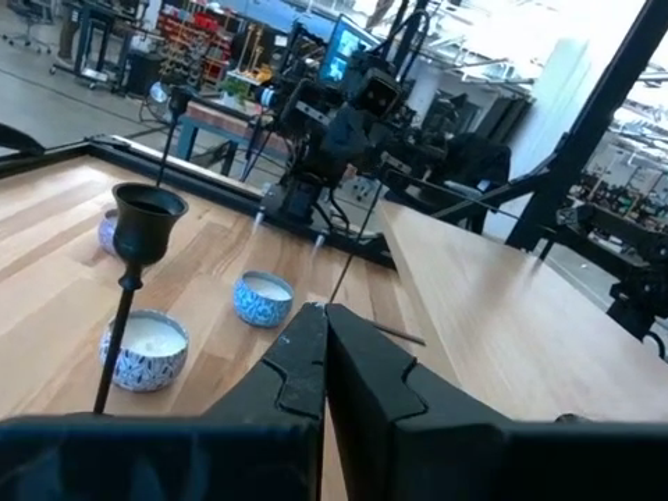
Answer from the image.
Along the image's horizontal, which way should someone push the small white candle cup at (156, 336) to move it toward the small patterned cup at (265, 292), left or right?
right
Suppose a calibration error shifted a marker from the small white candle cup at (156, 336) to the small patterned cup at (265, 292). In which direction is the shift, left or right?
right
